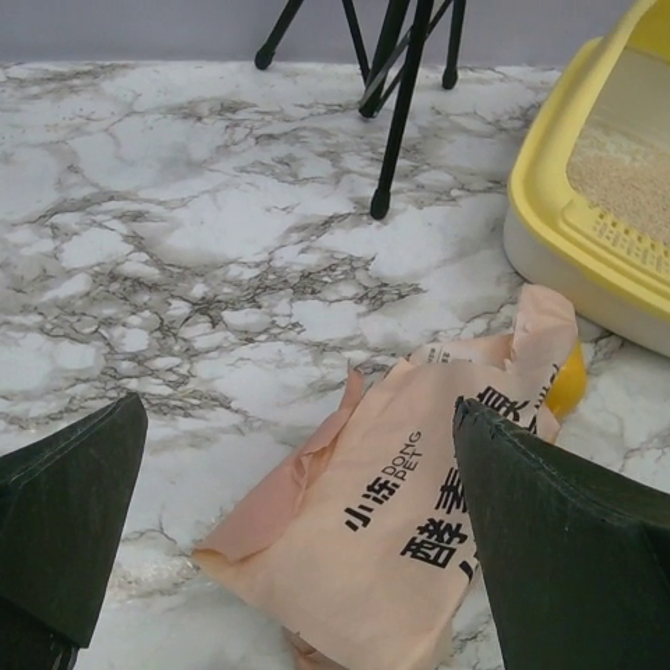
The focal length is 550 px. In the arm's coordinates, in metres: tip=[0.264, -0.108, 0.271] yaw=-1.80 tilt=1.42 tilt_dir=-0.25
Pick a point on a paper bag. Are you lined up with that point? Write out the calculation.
Paper bag: at (349, 543)
Spot straight below the gripper: (262, 515)
Offset right in the picture: about 0.037 m
Offset up in the picture: about -0.014 m
Picture right, in the arm's axes = (cos(yaw), sin(yaw)) = (cos(-1.80), sin(-1.80)) = (-0.227, -0.974)
Picture up, in the arm's axes = (-sin(yaw), cos(yaw)) = (0.974, -0.227)
Move = offset right * picture right + offset up * picture up = 0.037 * (-0.227, -0.974) + (-0.014) * (0.974, -0.227) = (-0.022, -0.033) m
Target = tip + move = (0.264, -0.108) + (-0.022, -0.033) = (0.242, -0.141) m
Length of the move = sqrt((-0.022)^2 + (-0.033)^2) = 0.040 m
Lined up (within 0.02 m)? 0.040 >= 0.02, so no
